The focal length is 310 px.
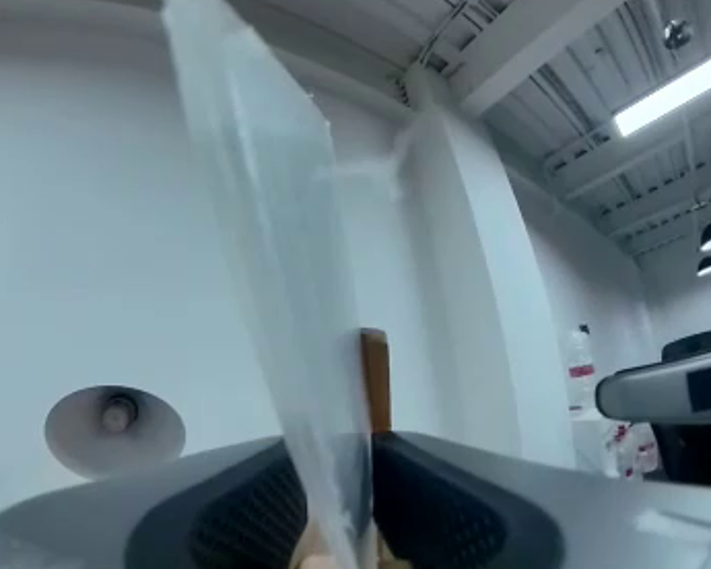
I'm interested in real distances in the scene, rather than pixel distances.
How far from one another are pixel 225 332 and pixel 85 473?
0.583 metres

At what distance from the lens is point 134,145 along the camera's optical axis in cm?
78.5

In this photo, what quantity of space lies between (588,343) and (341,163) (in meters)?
1.594

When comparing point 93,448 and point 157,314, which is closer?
point 93,448

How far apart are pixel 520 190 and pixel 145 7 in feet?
8.543

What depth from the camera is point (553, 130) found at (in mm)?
2215

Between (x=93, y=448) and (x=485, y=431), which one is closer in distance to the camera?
(x=93, y=448)

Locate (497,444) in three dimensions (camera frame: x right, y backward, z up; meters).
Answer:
(0.535, -1.056, -0.594)

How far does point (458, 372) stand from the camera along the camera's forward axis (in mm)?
1242

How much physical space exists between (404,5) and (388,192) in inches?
41.70

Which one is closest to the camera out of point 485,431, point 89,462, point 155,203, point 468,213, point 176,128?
point 89,462

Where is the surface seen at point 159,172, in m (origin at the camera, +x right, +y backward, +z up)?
(-0.595, -0.813, 0.345)

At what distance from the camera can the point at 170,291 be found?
29.23 inches

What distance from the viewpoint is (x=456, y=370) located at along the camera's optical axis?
1252 millimetres

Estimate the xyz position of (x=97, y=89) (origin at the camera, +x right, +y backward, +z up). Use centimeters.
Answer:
(-86.4, -74.6, 66.6)

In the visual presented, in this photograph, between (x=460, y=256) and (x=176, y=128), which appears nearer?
(x=176, y=128)

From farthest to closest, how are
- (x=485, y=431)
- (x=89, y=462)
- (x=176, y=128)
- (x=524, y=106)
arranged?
(x=524, y=106) → (x=485, y=431) → (x=176, y=128) → (x=89, y=462)

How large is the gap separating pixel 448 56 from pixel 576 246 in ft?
6.930

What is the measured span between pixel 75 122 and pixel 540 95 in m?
2.672

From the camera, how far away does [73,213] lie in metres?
0.636

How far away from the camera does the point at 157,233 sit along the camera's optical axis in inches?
30.06

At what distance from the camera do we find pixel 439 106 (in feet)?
4.893

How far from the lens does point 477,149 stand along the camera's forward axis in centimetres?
154.1
